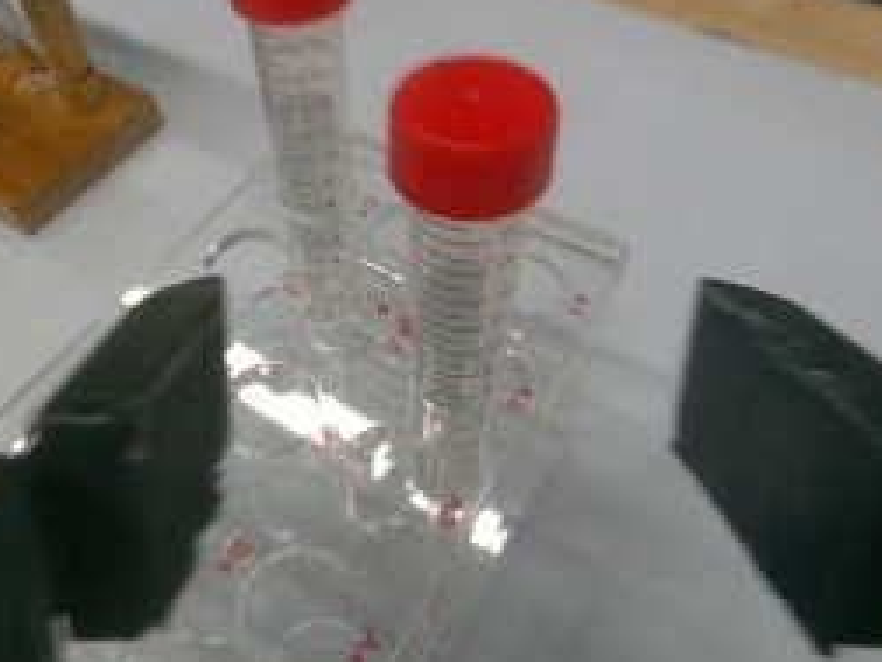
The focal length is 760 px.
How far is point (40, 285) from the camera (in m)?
0.24
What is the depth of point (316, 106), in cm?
13.9
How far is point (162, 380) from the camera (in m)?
0.08
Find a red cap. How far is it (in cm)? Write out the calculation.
Location: (477, 117)
Edges: (390, 138), (554, 138)
Apparent size = 554 - 390 = 164 px
Real size: about 1.9 cm
Depth = focal length * real size / apparent size = 760 * 1.9 / 164 = 8.8 cm
